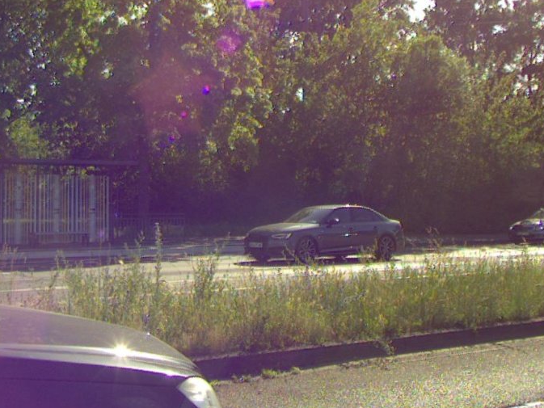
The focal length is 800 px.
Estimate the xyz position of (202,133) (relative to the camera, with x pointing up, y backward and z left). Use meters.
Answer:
(2.43, -28.63, 2.56)

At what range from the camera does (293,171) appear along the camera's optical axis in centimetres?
3767

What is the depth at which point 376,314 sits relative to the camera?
8.17 meters

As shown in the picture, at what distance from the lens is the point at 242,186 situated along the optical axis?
134 feet

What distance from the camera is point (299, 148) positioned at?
36.8 m

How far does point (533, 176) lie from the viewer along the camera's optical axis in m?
45.3

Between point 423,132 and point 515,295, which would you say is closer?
point 515,295

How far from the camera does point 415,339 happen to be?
26.3 ft

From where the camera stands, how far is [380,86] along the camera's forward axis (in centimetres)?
3722

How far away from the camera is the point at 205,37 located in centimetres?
2984

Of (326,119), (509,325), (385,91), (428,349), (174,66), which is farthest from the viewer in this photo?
(385,91)

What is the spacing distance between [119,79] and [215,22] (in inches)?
193

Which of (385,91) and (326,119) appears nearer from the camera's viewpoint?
(326,119)

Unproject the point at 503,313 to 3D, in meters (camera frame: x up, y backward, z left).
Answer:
(-1.13, -9.19, -2.43)

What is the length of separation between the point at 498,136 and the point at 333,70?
859cm

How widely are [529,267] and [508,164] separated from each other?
3554 centimetres

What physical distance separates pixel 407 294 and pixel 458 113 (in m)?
32.7

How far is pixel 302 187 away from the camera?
124ft

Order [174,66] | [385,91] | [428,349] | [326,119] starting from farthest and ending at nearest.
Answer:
1. [385,91]
2. [326,119]
3. [174,66]
4. [428,349]

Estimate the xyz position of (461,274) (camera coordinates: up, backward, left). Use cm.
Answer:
(-78, -984, -214)

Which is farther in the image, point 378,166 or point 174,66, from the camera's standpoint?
point 378,166

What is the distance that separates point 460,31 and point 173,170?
1455 inches

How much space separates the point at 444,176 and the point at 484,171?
3501 mm
